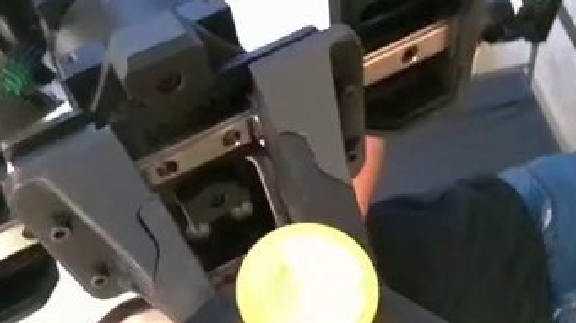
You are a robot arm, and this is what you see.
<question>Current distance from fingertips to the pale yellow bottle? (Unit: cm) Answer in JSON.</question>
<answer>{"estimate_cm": 2.3}</answer>
